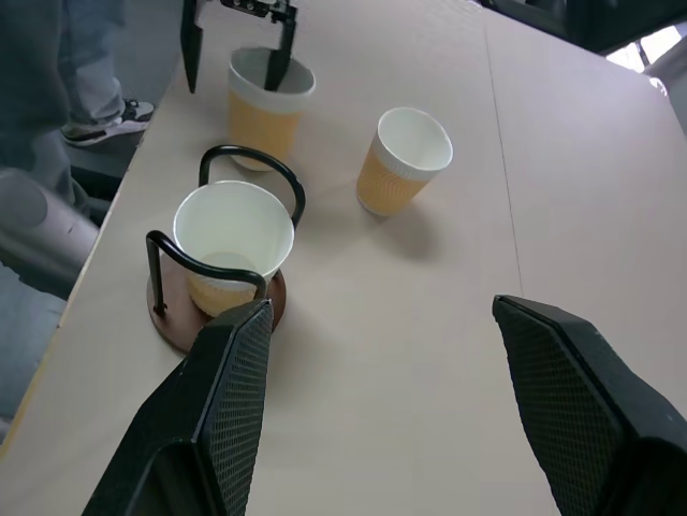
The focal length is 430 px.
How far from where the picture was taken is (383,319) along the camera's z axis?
37.8 centimetres

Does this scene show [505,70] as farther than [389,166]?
Yes

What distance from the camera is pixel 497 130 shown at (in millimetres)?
559

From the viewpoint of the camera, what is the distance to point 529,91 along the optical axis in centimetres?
63.3

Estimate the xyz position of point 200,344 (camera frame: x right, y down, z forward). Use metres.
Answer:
(-0.025, 0.016, 0.077)

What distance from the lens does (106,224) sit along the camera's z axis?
0.336m

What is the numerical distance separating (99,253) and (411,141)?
0.289 m

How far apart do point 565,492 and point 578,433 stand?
0.013m

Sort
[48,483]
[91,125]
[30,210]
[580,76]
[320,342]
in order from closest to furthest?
[48,483] < [320,342] < [30,210] < [580,76] < [91,125]

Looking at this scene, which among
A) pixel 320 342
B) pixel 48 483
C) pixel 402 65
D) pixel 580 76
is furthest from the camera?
pixel 580 76

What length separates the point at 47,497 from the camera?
0.818ft

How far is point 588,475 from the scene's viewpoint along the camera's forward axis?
0.066 metres

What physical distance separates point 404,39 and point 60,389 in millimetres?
575

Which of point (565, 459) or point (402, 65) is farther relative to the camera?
point (402, 65)

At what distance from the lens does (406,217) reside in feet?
1.437

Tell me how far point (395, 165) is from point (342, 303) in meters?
0.127

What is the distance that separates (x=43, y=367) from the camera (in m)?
0.278

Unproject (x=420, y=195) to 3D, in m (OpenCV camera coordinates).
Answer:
(0.089, -0.068, 0.458)

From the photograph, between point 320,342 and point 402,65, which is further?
point 402,65

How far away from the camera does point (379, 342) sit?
0.366m

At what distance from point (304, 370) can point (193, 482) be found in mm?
279

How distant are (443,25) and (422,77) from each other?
151mm

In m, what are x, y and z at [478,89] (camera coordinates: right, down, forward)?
(0.196, -0.236, 0.588)
